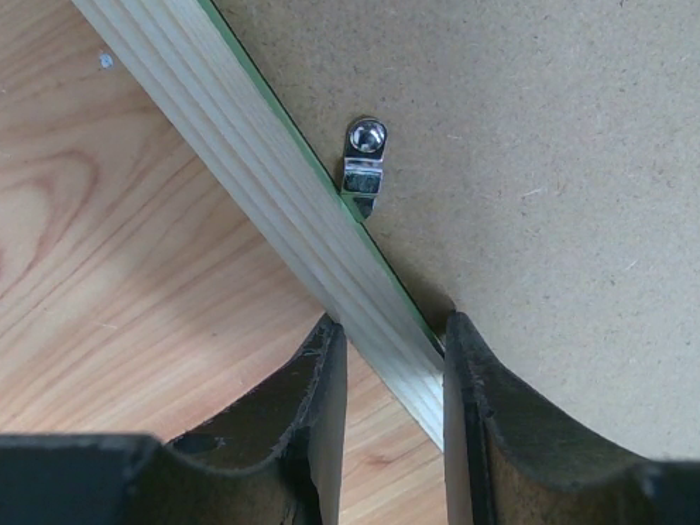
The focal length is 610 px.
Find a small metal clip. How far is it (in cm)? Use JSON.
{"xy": [367, 131], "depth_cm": 12.3}
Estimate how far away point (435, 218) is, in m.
0.137
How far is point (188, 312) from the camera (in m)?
0.145
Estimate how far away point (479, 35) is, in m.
0.115
